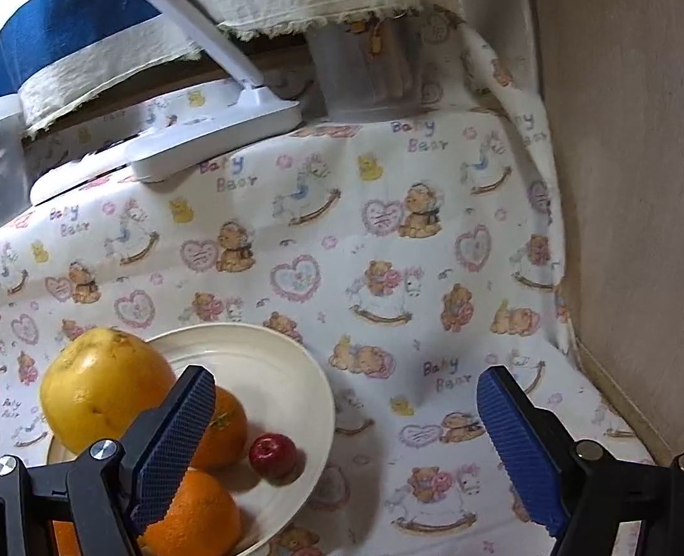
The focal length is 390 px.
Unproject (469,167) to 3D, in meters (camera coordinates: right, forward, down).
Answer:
(0.089, 0.254, -0.077)

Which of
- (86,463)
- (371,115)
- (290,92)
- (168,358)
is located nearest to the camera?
(86,463)

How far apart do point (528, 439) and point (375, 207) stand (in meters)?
0.200

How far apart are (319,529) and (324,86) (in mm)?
287

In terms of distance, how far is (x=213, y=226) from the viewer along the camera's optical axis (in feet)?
0.833

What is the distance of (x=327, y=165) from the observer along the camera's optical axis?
0.813ft

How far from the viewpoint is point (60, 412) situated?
159 millimetres

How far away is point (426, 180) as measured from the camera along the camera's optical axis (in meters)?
0.250

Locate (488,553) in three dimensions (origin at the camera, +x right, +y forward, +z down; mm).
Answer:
(70, 143, 134)

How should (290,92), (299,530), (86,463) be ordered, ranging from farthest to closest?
(290,92), (299,530), (86,463)

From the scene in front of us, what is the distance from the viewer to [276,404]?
0.767 feet

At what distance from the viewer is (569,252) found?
237mm

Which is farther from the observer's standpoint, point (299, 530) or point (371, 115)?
point (371, 115)

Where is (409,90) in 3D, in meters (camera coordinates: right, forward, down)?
(0.047, 0.247, -0.131)

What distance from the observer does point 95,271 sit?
25.4 cm

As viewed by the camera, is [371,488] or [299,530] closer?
[299,530]

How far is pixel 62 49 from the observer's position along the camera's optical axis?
20.8 centimetres

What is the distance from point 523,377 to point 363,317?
0.407 ft

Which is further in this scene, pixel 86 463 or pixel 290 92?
pixel 290 92

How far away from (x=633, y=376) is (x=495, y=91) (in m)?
0.213

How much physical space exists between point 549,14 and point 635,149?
0.112 meters

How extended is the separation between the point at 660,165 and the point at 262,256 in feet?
0.837

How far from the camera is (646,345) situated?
176mm
